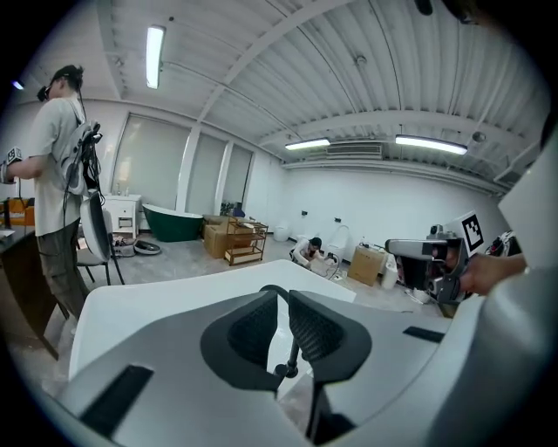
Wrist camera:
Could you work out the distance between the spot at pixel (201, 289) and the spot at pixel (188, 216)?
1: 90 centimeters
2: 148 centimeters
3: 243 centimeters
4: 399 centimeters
3
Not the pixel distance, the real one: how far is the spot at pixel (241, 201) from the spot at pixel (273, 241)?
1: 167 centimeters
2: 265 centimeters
1
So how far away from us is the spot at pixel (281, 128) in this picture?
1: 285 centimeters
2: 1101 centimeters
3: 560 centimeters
1
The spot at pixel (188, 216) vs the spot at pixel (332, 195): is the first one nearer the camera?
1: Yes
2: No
1
